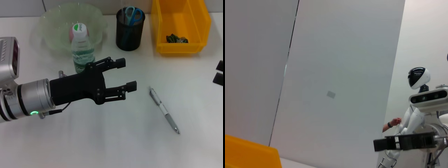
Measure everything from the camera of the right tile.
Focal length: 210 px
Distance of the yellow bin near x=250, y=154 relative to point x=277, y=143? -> ~33.3 cm.
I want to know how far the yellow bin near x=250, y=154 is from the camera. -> ~47.4 cm.
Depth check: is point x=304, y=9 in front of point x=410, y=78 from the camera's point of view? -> Yep.
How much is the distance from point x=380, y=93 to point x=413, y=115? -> ~118.3 cm.
